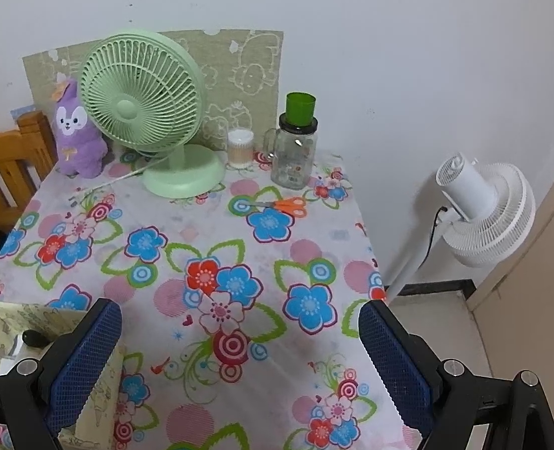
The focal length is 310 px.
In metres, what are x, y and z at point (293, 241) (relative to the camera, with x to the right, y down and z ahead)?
(0.028, 0.028, 0.522)

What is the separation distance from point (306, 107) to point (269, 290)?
1.008 feet

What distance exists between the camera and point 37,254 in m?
0.433

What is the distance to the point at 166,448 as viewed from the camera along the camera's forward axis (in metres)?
0.274

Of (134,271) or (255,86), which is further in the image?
(255,86)

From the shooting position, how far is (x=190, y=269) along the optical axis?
1.513 ft

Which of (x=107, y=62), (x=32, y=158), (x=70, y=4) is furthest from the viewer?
(x=32, y=158)

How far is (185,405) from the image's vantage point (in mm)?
315

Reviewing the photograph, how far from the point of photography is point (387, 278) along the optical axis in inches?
45.74

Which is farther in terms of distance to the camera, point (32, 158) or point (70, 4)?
point (32, 158)

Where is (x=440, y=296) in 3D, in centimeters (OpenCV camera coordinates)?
(80.9, 34.9, 132.3)

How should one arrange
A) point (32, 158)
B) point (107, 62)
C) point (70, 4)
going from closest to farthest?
point (107, 62) < point (70, 4) < point (32, 158)

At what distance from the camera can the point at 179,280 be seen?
0.443 metres

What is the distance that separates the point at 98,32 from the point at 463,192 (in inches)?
34.13

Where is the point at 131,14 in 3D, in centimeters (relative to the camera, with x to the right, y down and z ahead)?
(-27.1, -41.5, 44.6)

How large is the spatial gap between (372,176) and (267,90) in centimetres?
36.6

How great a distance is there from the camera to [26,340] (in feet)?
0.906

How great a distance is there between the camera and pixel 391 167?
30.58 inches

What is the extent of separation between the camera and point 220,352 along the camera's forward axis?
373 millimetres

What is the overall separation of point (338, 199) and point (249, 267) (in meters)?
0.242

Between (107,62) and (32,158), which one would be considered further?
(32,158)

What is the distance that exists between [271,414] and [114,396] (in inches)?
7.55

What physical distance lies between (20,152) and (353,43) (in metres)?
0.842
